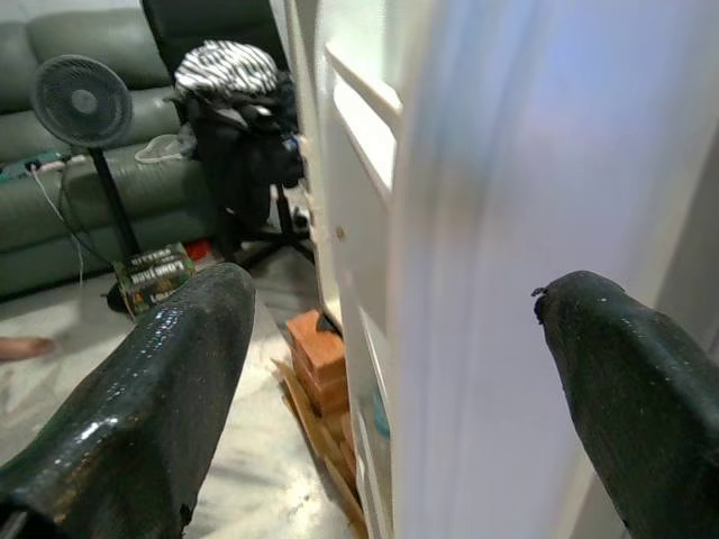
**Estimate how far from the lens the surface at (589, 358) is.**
Around 0.082 meters.

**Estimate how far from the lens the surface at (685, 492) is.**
Around 0.063 meters.

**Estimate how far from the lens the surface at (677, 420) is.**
Around 0.061 meters.

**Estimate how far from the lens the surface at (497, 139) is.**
Around 0.140 meters.

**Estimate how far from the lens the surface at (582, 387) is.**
Around 0.084 meters.

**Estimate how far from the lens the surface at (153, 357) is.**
Around 0.065 meters.

